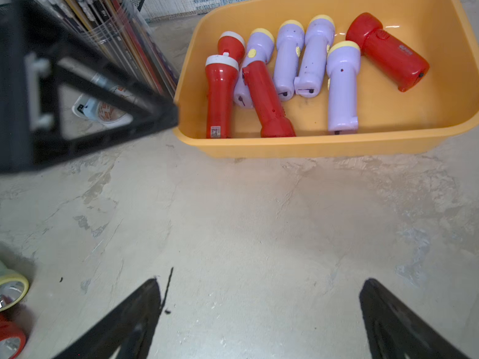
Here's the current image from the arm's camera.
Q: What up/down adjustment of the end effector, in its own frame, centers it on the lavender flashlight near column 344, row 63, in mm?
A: 90 mm up
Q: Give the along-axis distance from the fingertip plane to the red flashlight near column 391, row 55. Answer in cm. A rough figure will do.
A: 26 cm
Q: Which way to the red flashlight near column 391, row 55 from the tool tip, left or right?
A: Right
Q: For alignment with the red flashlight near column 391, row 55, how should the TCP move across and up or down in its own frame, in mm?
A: 174 mm to the right, then 99 mm up
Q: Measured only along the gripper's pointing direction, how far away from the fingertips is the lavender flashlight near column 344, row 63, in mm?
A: 259 mm
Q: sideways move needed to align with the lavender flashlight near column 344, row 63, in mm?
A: 111 mm to the right
